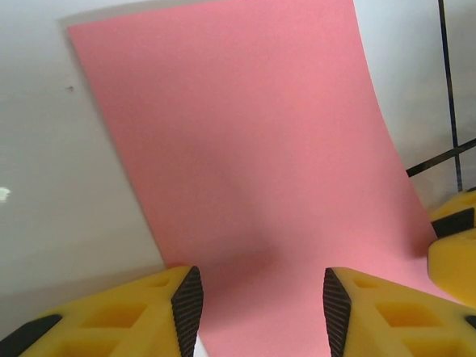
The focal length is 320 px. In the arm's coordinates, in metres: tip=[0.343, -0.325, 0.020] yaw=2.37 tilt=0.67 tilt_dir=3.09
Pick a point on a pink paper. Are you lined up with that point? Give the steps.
Pink paper: at (238, 102)
Going straight down, the gripper lands at: (244, 269)
Error right in the image ~ -0.003 m
Error up in the image ~ 0.053 m
Image right, in the arm's axes = (cos(yaw), sin(yaw)) = (cos(2.37), sin(2.37)) = (-0.717, 0.697)
Image up, in the arm's axes = (-sin(yaw), cos(yaw)) = (-0.697, -0.717)
Move = error right * image right + error up * image up = -0.003 * (-0.717, 0.697) + 0.053 * (-0.697, -0.717) = (-0.035, -0.040) m
Target = tip + move = (0.343, -0.325) + (-0.035, -0.040) = (0.308, -0.365) m
Distance to move = sqrt((-0.035)**2 + (-0.040)**2) = 0.053 m
Lined up (within 0.02 m)? 0.053 >= 0.02, so no
